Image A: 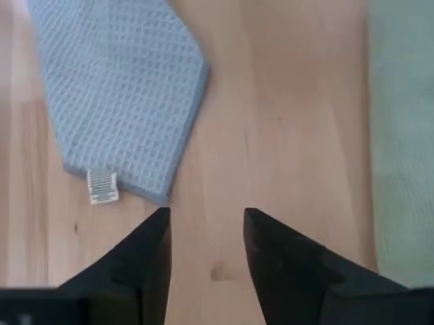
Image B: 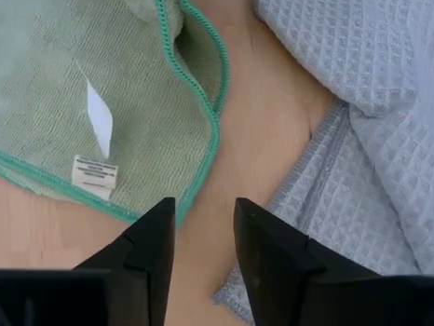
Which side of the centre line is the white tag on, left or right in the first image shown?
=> left
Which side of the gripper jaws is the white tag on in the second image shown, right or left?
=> left
